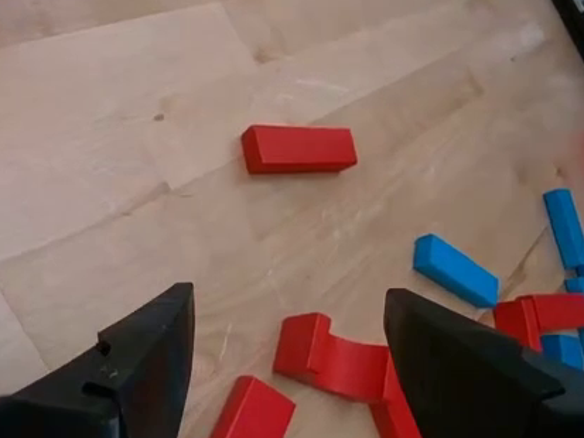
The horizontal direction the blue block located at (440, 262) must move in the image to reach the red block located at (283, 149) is left.
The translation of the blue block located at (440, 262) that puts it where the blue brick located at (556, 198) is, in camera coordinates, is 0.16 m right, 0.05 m up and 0.12 m forward.
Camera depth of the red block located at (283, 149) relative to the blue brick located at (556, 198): closer.
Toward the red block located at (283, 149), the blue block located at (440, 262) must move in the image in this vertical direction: up.
